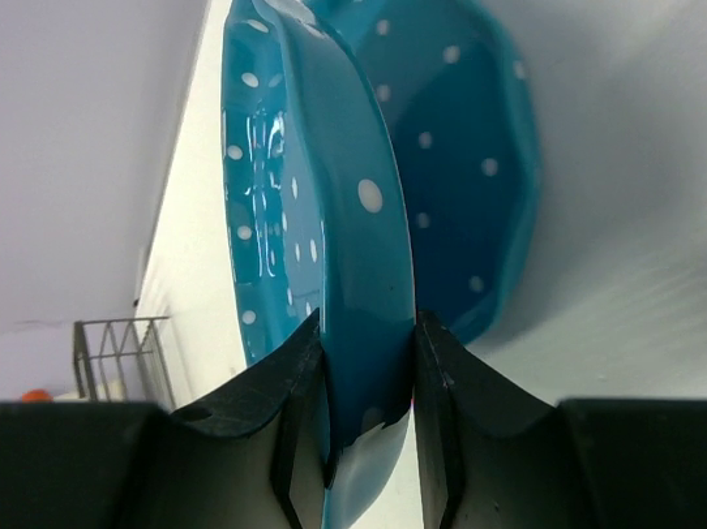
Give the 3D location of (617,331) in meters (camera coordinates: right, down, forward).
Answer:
(0.088, 0.022, 0.169)

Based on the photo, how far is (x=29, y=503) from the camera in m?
0.032

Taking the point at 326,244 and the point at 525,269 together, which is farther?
the point at 525,269

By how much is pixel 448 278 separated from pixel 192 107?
0.394 meters

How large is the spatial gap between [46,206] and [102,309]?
383 millimetres

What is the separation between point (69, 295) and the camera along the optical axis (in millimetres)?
896

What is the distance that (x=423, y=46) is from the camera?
0.212m

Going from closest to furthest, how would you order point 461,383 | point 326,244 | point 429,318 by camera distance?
point 461,383, point 326,244, point 429,318

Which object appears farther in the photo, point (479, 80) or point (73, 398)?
point (73, 398)

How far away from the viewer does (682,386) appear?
6.04 inches

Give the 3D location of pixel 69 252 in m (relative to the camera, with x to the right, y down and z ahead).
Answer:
(-0.425, -0.019, 0.781)

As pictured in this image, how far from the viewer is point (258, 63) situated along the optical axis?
0.216 m

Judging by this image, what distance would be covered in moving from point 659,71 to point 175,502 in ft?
0.537

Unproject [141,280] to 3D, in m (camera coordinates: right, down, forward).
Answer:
(-0.377, 0.028, 0.930)

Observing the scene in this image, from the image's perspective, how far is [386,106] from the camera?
23.4cm

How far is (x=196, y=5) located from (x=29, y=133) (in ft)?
0.763

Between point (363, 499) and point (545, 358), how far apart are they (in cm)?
10.0

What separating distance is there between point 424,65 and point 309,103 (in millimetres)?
116

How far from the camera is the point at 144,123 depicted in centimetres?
60.0

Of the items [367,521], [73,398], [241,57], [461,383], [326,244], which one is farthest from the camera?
[73,398]

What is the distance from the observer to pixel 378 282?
11.4cm

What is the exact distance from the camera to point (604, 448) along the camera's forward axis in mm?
32

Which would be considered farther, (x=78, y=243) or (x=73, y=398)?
(x=73, y=398)
